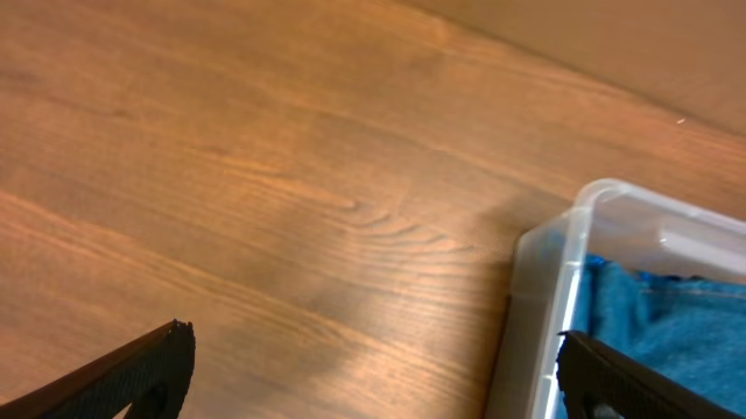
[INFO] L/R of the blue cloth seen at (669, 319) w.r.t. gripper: right
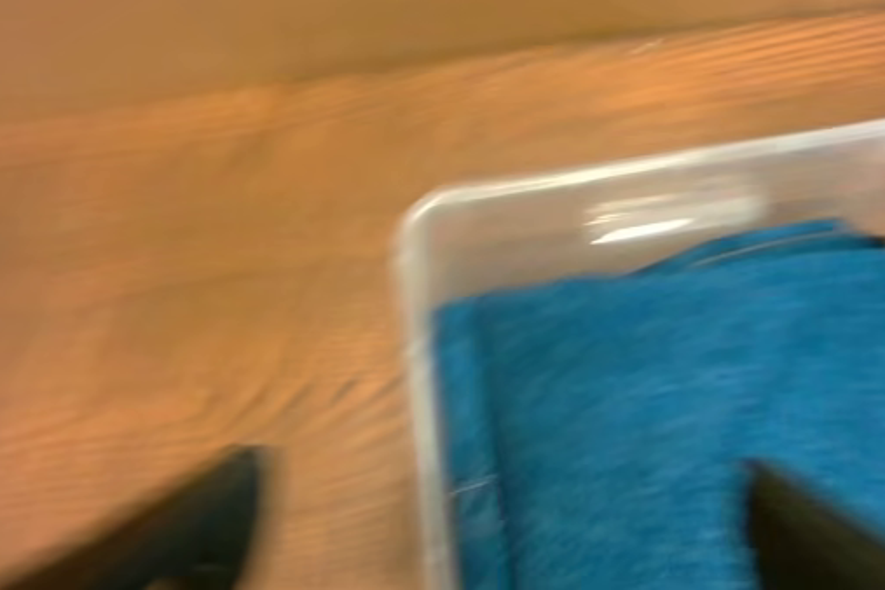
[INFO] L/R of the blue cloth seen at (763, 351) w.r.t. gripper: right
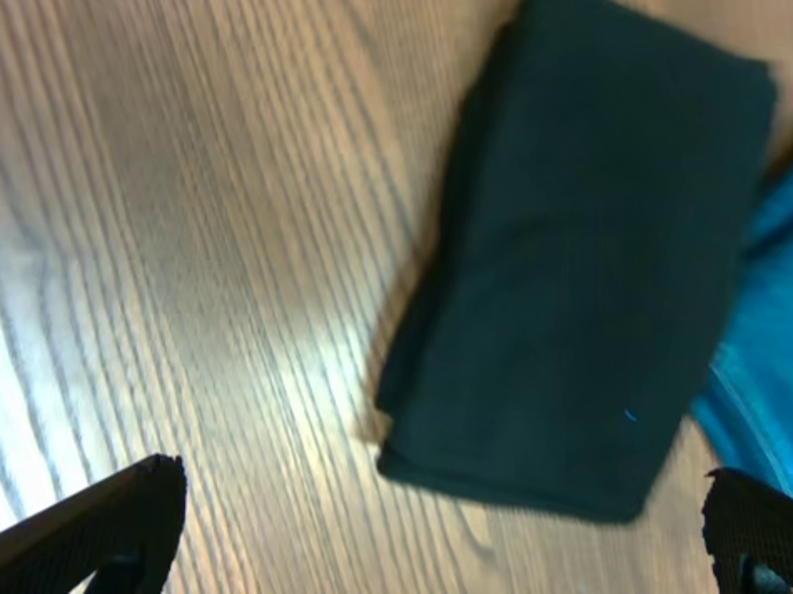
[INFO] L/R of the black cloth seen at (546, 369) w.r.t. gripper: right
